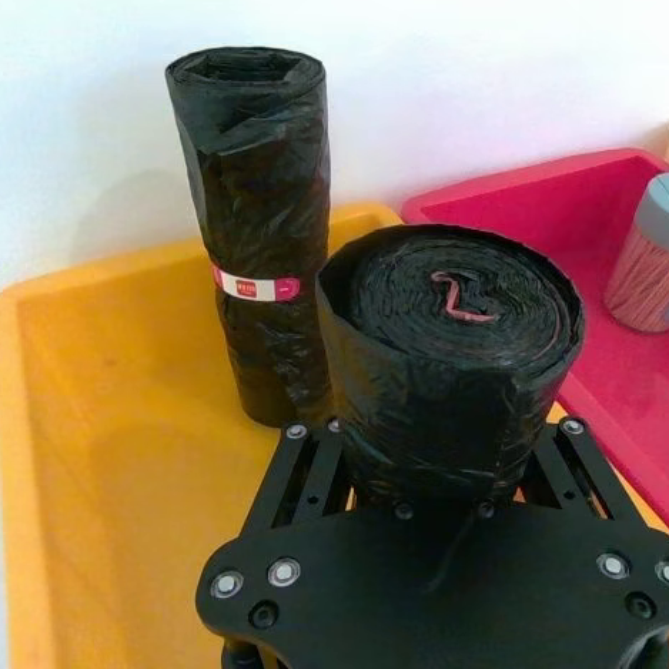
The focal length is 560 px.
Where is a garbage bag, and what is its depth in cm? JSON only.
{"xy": [442, 343], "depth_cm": 10.3}
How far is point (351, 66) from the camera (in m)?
0.256
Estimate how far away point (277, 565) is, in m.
0.103
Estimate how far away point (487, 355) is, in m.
0.100
